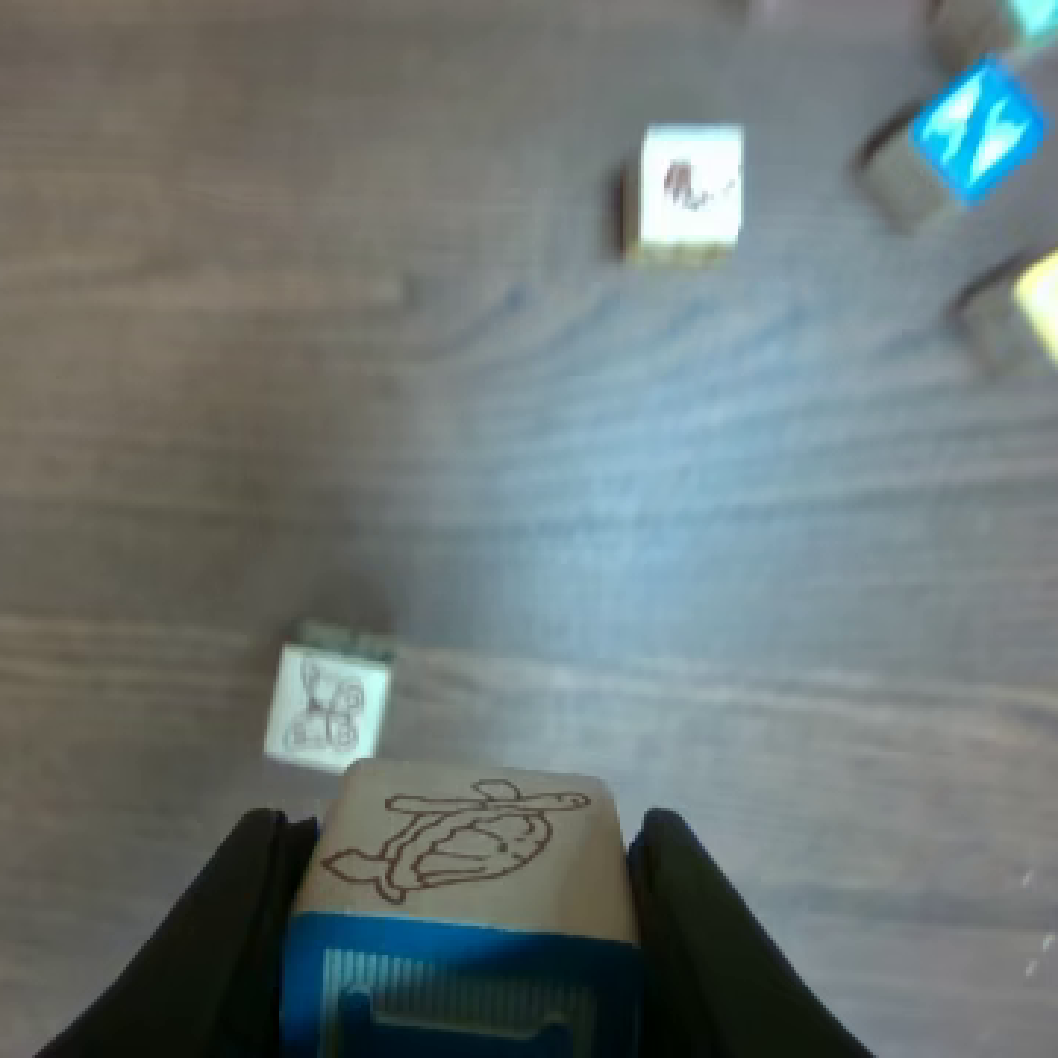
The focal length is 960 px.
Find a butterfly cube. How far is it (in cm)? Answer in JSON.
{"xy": [944, 160], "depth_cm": 28.3}
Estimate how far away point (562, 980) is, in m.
0.077
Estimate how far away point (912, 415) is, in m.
0.315
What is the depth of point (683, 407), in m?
0.316
